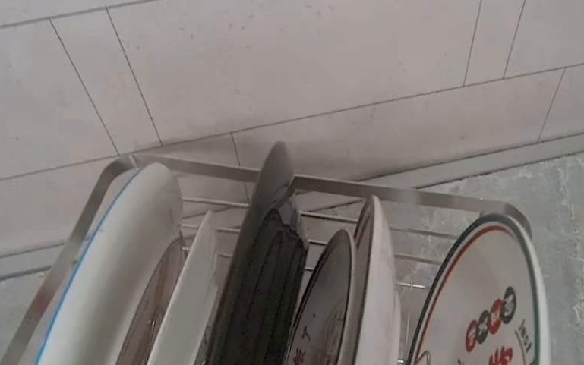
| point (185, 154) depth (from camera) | 47 centimeters |
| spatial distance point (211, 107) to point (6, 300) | 24 centimeters |
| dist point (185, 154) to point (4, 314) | 20 centimeters |
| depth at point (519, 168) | 49 centimeters |
